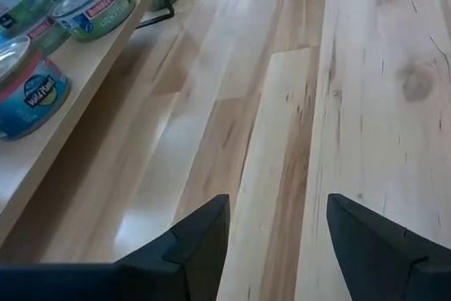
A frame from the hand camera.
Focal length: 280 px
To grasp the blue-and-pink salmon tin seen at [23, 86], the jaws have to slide left.
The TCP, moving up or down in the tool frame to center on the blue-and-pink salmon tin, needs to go 3.5 cm up.
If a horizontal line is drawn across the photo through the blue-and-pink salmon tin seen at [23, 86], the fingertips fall below it.
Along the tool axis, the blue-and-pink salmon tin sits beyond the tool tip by 12.6 cm.
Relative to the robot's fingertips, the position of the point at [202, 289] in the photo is lower.
